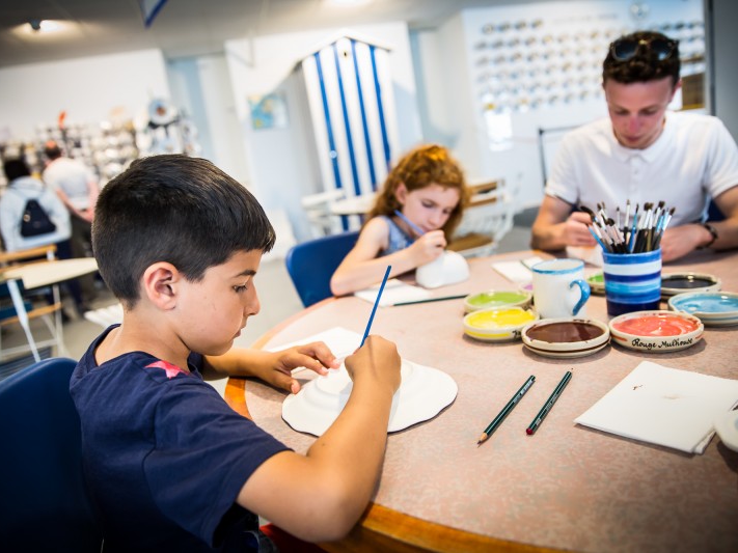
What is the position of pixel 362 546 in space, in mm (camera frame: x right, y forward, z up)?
(-7, 639, -324)

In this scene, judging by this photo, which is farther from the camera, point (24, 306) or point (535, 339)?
point (24, 306)

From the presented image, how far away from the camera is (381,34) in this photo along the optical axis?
7.66 meters

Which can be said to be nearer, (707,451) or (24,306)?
(707,451)

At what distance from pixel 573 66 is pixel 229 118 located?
5.08m

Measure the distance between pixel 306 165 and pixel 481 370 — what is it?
7.14m

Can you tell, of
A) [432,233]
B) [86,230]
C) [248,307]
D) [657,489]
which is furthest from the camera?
[86,230]

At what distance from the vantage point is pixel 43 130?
688 centimetres

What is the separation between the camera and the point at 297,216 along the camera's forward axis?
8117 mm

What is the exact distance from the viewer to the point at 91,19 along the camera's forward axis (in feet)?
17.7

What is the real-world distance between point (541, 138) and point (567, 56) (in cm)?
136

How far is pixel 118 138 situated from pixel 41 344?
3.47 meters

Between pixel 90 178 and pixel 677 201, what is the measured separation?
20.5 feet

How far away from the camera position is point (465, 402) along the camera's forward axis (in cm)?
88

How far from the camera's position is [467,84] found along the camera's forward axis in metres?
7.62

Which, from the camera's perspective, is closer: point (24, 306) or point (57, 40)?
point (24, 306)

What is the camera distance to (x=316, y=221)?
5.43 metres

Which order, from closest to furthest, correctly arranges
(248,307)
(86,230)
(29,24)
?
(248,307)
(29,24)
(86,230)

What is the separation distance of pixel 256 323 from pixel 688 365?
3793 mm

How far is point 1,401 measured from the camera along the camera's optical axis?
2.95 ft

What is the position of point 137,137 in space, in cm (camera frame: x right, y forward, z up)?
(-300, 690, 180)

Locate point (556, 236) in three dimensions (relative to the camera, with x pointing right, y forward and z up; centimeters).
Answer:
(62, 174, 13)

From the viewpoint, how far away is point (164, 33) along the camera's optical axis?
20.6 ft
